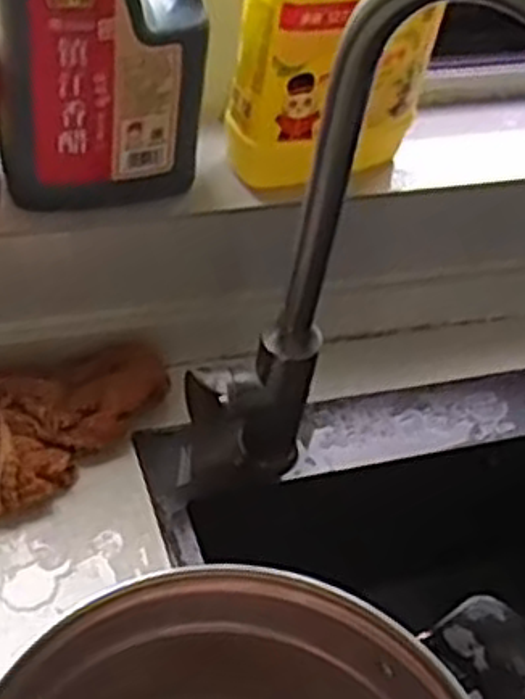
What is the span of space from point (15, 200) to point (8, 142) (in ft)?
0.159

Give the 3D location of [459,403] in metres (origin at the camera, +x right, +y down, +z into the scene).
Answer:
(0.167, 0.047, 0.833)

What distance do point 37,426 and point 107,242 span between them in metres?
0.153

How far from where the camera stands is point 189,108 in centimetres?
68.6

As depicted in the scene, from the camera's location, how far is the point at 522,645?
18.98 inches

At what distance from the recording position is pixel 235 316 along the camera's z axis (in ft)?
2.574

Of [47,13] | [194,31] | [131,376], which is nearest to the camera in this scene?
[47,13]

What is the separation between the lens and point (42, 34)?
59.7 centimetres

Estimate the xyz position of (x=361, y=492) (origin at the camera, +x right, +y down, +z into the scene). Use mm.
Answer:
(112, 164, 1103)

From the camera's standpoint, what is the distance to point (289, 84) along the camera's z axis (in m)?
0.683

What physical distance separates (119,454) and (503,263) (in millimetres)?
366

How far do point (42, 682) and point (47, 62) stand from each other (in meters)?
0.372

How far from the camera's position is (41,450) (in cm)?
68.9

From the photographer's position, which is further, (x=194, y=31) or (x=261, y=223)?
(x=261, y=223)

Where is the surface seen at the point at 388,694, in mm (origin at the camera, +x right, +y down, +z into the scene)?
(67, 185, 507)

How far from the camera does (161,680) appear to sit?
0.549 meters

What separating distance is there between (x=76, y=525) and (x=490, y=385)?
385 mm

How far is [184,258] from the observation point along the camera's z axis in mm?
764

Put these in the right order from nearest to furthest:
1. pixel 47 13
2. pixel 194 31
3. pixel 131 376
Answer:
1. pixel 47 13
2. pixel 194 31
3. pixel 131 376

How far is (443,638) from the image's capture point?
1.617 feet

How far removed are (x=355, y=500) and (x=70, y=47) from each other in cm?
65.0

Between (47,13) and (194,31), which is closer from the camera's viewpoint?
(47,13)
